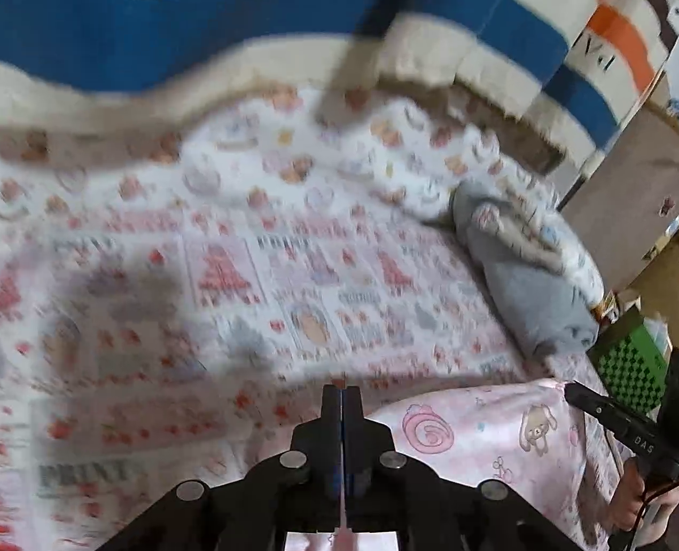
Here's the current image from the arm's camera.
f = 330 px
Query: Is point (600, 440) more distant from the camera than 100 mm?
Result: Yes.
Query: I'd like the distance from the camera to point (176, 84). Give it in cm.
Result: 15.3 cm.
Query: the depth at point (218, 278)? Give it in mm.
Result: 226 mm.
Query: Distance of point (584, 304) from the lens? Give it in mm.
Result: 361 mm.
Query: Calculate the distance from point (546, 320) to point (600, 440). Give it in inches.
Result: 8.5 in.
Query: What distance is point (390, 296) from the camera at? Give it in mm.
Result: 303 mm.
